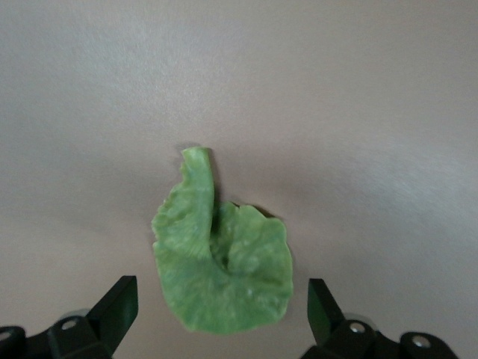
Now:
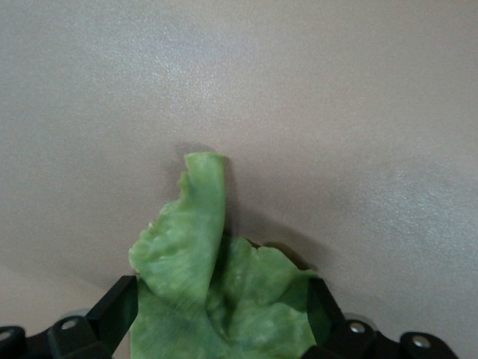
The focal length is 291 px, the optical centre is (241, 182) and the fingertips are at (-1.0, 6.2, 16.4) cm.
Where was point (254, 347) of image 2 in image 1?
[245, 274]
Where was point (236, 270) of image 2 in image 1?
[227, 224]
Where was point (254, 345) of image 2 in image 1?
[245, 273]
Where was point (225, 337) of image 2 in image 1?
[225, 270]
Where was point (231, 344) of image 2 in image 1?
[230, 274]
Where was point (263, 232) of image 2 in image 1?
[241, 195]
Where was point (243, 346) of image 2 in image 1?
[238, 275]
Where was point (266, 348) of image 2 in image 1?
[254, 275]
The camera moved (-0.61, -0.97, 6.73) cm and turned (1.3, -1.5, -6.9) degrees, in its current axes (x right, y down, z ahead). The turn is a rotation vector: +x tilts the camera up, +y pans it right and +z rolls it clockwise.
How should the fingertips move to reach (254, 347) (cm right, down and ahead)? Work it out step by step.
Match in image 1: (245, 274)
Lens distortion: small
With the camera's turn undone = (245, 274) rotated by (-1.3, 1.5, 6.9) degrees = (241, 282)
Disparity in y = 282 - 347 = -65 px
Pixels from centre = 282 - 182 = 100 px
Depth = (focal length × move down - pixels from centre × move ahead) / disparity = (291 × (-0.97) - 100 × 6.73) / (-65) = (-282.27 - 673) / (-65) = -955.27 / (-65) = 14.7 cm
Right of the camera = (x - centre x) × depth / focal length = (254 - 241) × 14.7 / 291 = 0.7 cm
Down from the camera = (y - centre y) × depth / focal length = (347 - 182) × 14.7 / 291 = 8.3 cm
Offset = (right, down, depth) - fingertips = (0.7, 8.3, 14.7) - (-1.0, 6.2, 16.4) = (1.7, 2.1, -1.7) cm
Between the fingers? no
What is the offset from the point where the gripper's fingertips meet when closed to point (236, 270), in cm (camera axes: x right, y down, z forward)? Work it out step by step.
Match in image 1: (227, 224)
Lens distortion: small
With the camera's turn undone = (227, 224) rotated by (-1.3, 1.5, 6.9) degrees = (229, 229)
Disparity in y = 229 - 270 = -41 px
Pixels from centre = 229 - 182 = 47 px
Depth = (focal length × move down - pixels from centre × move ahead) / disparity = (291 × (-0.97) - 47 × 6.73) / (-41) = (-282.27 - 316.31) / (-41) = -598.58 / (-41) = 14.6 cm
Right of the camera = (x - centre x) × depth / focal length = (236 - 241) × 14.6 / 291 = -0.3 cm
Down from the camera = (y - centre y) × depth / focal length = (270 - 182) × 14.6 / 291 = 4.4 cm
Offset = (right, down, depth) - fingertips = (-0.3, 4.4, 14.6) - (-1.0, 6.2, 16.4) = (0.7, -1.8, -1.8) cm
Between the fingers? no
